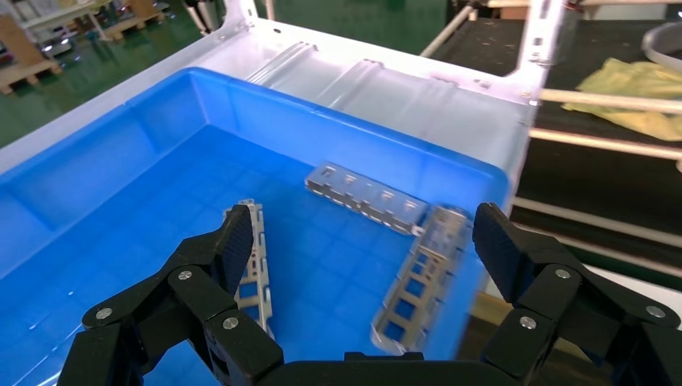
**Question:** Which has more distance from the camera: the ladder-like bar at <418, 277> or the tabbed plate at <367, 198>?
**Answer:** The tabbed plate

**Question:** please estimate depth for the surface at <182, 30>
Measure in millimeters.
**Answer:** Approximately 3608mm

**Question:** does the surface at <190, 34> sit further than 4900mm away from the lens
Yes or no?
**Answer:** No

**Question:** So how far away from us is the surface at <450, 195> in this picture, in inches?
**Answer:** Approximately 12.1in

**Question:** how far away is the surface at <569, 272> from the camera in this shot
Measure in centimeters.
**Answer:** Approximately 10.5cm

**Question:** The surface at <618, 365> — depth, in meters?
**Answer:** Approximately 0.094m

